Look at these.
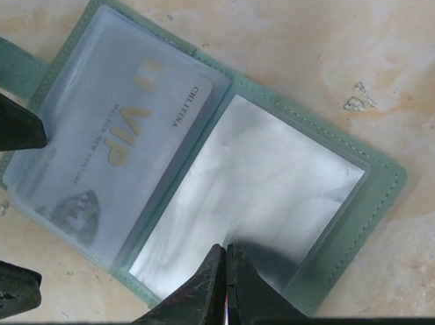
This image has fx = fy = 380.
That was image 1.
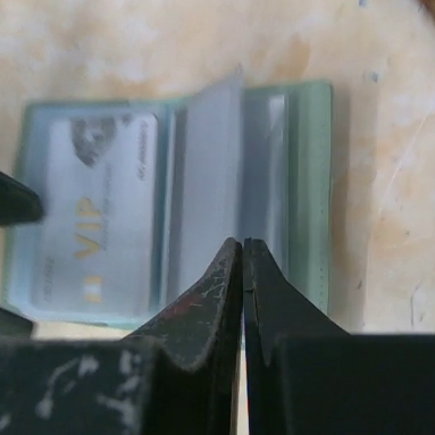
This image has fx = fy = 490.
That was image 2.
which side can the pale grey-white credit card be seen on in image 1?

left

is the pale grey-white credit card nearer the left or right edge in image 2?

left

